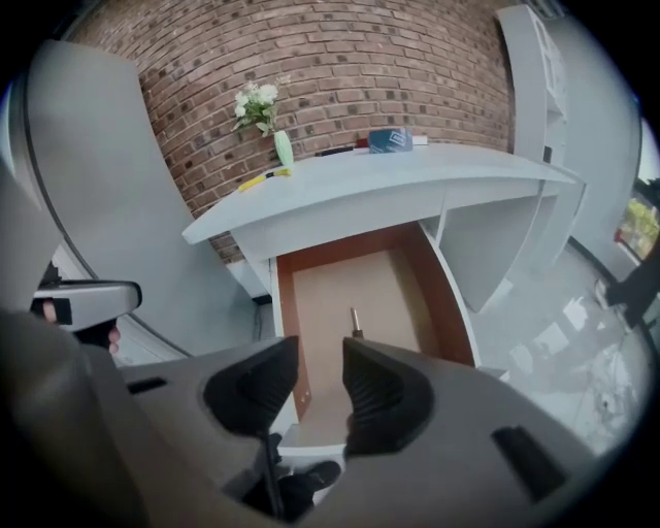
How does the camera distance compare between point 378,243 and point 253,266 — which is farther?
point 378,243

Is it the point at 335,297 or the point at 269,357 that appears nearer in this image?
the point at 269,357

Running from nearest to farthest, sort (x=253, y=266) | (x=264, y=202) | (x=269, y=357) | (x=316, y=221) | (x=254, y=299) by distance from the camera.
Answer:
(x=269, y=357)
(x=264, y=202)
(x=316, y=221)
(x=253, y=266)
(x=254, y=299)

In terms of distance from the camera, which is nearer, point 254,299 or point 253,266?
point 253,266

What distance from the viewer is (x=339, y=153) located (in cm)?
45.5

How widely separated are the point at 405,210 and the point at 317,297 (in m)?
0.238

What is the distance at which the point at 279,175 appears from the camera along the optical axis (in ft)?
0.811

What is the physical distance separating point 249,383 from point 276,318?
179mm

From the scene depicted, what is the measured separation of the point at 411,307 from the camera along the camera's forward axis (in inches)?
11.63

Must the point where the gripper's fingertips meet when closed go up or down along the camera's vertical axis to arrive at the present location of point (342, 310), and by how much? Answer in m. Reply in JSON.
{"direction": "down", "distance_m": 0.042}

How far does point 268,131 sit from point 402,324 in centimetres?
70.6

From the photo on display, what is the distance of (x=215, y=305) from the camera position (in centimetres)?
60.6

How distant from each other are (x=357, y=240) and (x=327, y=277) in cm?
10.5

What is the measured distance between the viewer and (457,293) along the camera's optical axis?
20.2 centimetres

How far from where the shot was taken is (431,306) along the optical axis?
0.892 feet

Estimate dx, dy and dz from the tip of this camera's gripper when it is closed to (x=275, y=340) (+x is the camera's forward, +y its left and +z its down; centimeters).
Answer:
(-1.5, 2.2, -0.5)

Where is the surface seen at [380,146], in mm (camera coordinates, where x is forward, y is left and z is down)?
(242, -108, -221)

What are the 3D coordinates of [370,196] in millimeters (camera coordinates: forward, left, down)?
(182, -60, -86)

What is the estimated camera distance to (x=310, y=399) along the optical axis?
24.2cm

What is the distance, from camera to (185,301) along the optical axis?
0.451m

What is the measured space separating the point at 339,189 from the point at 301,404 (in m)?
0.294

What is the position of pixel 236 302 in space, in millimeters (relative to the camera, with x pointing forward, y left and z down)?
(782, 469, 206)

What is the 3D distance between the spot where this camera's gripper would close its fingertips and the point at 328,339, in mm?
212

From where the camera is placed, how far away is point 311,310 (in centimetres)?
32.4

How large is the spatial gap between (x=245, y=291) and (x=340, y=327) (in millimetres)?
800

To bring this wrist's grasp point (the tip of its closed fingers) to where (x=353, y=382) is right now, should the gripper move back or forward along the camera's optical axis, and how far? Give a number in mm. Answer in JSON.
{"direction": "back", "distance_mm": 25}

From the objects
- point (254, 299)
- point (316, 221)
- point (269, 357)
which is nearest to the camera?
point (269, 357)
